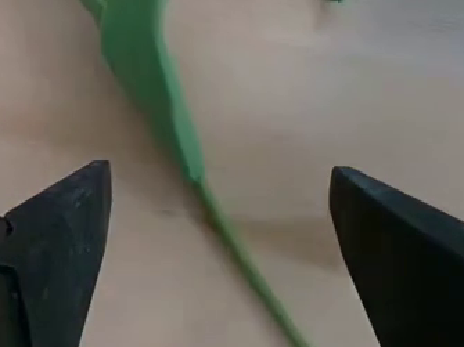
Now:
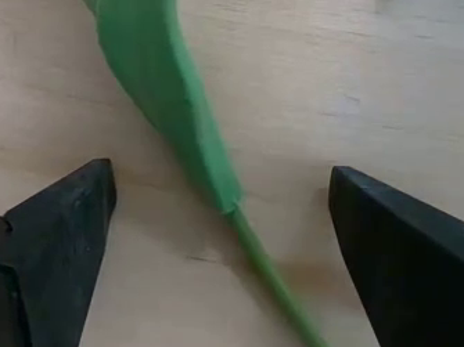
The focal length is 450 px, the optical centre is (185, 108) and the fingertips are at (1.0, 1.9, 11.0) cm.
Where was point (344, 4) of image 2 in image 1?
[291, 21]
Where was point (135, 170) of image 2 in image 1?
[119, 142]
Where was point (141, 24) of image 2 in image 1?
[135, 36]
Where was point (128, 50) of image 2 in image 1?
[123, 55]
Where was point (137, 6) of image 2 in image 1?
[134, 17]
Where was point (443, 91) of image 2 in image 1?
[365, 91]
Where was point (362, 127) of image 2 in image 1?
[302, 117]
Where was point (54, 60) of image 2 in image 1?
[59, 52]
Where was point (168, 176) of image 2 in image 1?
[145, 144]
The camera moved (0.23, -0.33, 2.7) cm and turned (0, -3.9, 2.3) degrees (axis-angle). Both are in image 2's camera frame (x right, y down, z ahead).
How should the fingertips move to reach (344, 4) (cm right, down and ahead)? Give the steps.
In image 1: (291, 21)
Lens distortion: small
Without the rotation = (291, 21) rotated by (0, 3.9, -2.3) degrees = (320, 15)
Shift in x = 320 - 344 = -24 px
Pixels from centre = 320 - 185 = 135 px
Depth = (focal length * move right - pixels from centre * move ahead) / shift = (450 * 0.23 - 135 * 2.7) / (-24) = (103.5 - 364.5) / (-24) = -261 / (-24) = 10.9 cm
Right of the camera = (x - centre x) * depth / focal length = (344 - 185) * 10.9 / 450 = 3.9 cm
Down from the camera = (y - centre y) * depth / focal length = (4 - 108) * 10.9 / 450 = -2.5 cm
From the fingertips = (right, down, depth) - fingertips = (3.9, -2.5, 10.9) - (1.0, 1.9, 11.0) = (2.9, -4.4, -0.1) cm
Would the fingertips close on that exact spot? no
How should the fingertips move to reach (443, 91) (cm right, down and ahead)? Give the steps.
In image 1: (365, 91)
Lens distortion: small
Without the rotation = (365, 91) rotated by (0, 3.9, -2.3) degrees = (401, 82)
Shift in x = 401 - 443 = -42 px
Pixels from centre = 401 - 185 = 216 px
Depth = (focal length * move right - pixels from centre * move ahead) / shift = (450 * 0.23 - 216 * 2.7) / (-42) = (103.5 - 583.2) / (-42) = -479.7 / (-42) = 11.4 cm
Right of the camera = (x - centre x) * depth / focal length = (443 - 185) * 11.4 / 450 = 6.5 cm
Down from the camera = (y - centre y) * depth / focal length = (91 - 108) * 11.4 / 450 = -0.4 cm
From the fingertips = (right, down, depth) - fingertips = (6.5, -0.4, 11.4) - (1.0, 1.9, 11.0) = (5.5, -2.3, 0.4) cm
Would the fingertips close on that exact spot? no
